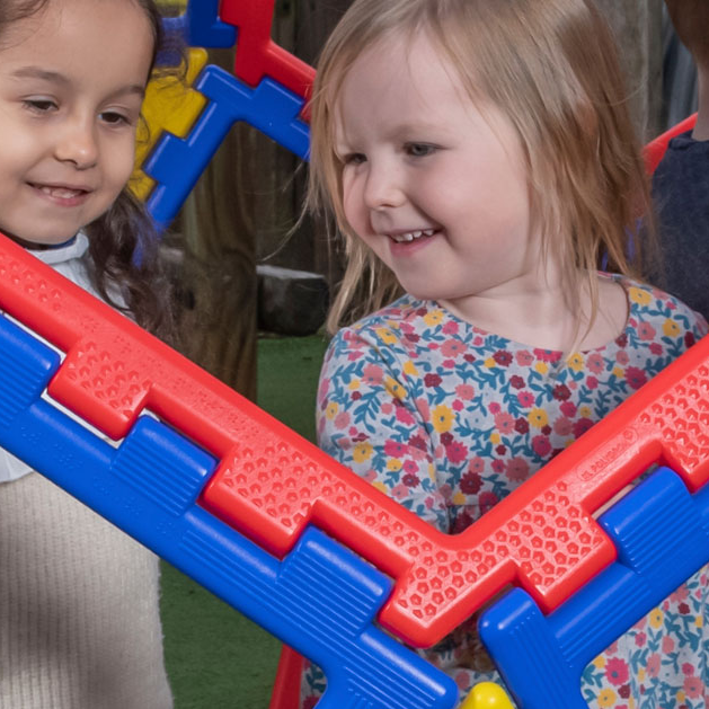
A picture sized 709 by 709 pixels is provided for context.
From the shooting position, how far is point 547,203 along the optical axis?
2.84 ft

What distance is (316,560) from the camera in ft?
2.01

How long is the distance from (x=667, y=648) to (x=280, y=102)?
812mm

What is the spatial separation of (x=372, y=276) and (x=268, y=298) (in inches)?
109

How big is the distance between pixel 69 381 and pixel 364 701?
0.57ft

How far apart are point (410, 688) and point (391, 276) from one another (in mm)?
582

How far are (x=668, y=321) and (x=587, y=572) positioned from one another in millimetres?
326

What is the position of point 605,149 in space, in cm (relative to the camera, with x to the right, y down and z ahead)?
(15, -13, 92)

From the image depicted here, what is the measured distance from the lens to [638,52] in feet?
8.31

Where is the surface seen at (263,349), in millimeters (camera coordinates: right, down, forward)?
(-220, -12, 3664)

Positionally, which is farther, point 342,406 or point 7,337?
point 342,406

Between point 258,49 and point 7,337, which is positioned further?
point 258,49

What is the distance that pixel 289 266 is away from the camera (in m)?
4.11

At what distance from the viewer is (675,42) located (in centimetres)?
281

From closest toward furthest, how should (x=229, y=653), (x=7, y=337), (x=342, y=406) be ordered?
(x=7, y=337), (x=342, y=406), (x=229, y=653)

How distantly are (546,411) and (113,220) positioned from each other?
486mm

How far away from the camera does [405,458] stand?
0.80m

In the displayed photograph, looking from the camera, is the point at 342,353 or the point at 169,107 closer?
the point at 342,353

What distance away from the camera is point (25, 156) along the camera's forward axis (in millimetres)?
913

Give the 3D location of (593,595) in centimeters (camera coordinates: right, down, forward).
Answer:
(10, 10, 63)

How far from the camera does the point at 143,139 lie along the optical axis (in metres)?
1.50

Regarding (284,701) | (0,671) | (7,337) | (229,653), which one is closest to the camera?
(7,337)

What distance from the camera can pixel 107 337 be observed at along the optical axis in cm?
61
